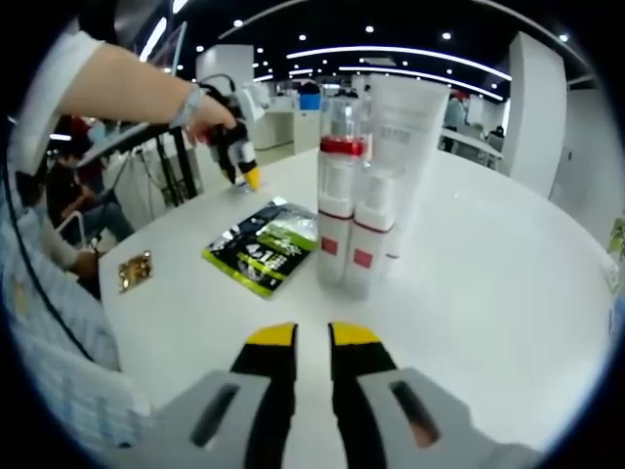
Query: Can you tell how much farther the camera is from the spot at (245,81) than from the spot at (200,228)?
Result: about 2725 mm
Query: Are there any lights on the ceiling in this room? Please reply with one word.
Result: Yes
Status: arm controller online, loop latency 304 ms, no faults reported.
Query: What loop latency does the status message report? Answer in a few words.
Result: 304 ms
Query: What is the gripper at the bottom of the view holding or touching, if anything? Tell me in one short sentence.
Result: The gripper at the bottom is open and holding nothing.
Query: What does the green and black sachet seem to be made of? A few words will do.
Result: Shiny foil or plastic
